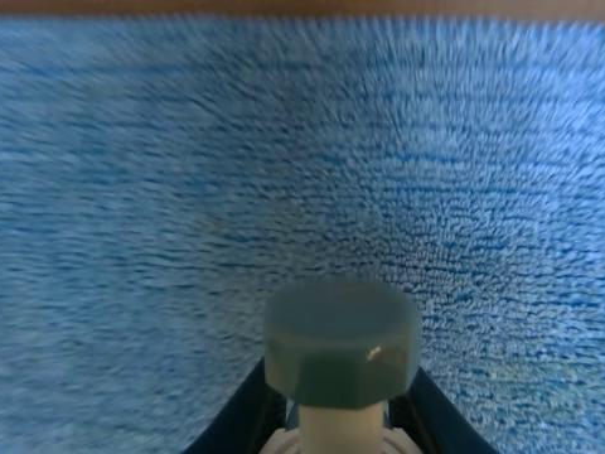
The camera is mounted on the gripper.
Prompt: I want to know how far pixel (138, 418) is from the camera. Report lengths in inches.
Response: 6 in.

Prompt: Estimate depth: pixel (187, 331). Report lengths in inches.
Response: 5 in.

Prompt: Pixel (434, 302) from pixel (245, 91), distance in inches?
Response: 3 in.

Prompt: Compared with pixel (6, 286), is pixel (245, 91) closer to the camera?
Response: Yes.

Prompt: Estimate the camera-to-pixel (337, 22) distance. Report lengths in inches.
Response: 4 in.

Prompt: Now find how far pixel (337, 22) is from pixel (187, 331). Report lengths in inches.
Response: 4 in.

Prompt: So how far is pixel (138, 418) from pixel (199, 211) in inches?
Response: 3 in.

